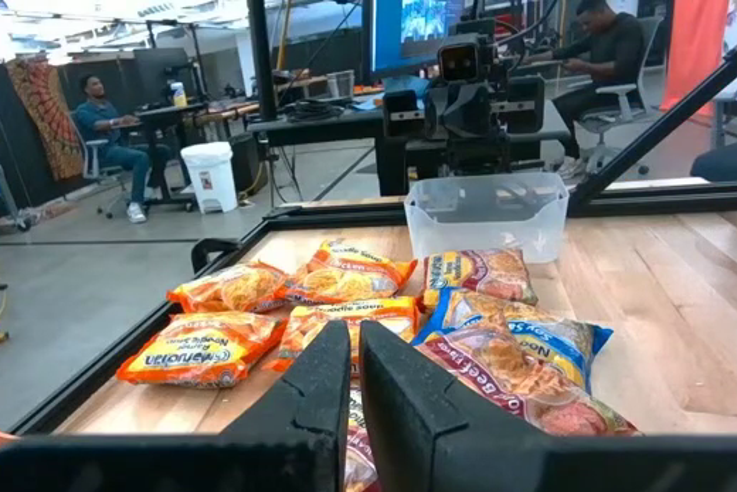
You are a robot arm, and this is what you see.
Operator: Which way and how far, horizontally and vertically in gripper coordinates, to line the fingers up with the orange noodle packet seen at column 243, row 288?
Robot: left: 9.1 centimeters, down: 15.9 centimeters
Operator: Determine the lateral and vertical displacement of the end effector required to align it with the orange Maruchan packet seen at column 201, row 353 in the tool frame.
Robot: left: 11.1 centimeters, down: 16.9 centimeters
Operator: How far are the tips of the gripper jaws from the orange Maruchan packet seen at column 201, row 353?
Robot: 33.6 centimeters
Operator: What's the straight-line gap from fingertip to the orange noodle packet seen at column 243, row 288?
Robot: 43.5 centimeters
